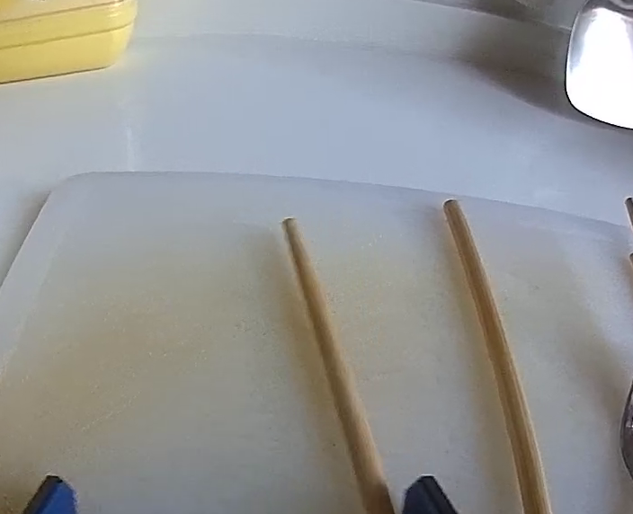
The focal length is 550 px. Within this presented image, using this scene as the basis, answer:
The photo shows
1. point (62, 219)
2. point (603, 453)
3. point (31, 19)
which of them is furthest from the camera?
point (31, 19)

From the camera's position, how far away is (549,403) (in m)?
0.147

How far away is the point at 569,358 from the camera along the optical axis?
0.529 ft

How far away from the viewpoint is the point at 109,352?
14.4 centimetres

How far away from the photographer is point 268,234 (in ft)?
0.616

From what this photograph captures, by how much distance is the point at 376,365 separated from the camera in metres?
0.150

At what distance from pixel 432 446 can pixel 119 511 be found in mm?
79

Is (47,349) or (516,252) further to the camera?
(516,252)

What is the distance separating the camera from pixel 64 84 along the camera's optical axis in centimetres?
29.3

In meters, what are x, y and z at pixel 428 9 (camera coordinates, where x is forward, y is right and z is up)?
(0.363, 0.084, 0.178)

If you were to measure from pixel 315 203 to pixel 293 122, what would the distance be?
0.270ft

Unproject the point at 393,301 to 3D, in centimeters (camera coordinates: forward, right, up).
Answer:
(17.0, 2.4, -1.3)

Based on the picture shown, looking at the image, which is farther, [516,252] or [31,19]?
[31,19]

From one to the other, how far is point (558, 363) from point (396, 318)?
5.4 cm

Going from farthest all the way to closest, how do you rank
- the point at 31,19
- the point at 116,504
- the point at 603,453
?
the point at 31,19 → the point at 603,453 → the point at 116,504

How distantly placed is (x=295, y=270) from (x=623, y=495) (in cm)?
12.1

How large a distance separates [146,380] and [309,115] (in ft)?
0.591

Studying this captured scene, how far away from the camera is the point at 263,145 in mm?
249

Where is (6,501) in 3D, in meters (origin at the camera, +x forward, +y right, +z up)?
(0.107, -0.073, -0.057)

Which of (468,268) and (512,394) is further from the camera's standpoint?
(468,268)

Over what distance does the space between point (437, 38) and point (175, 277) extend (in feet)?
0.981

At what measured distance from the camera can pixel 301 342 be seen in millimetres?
154

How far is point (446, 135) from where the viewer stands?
282 millimetres
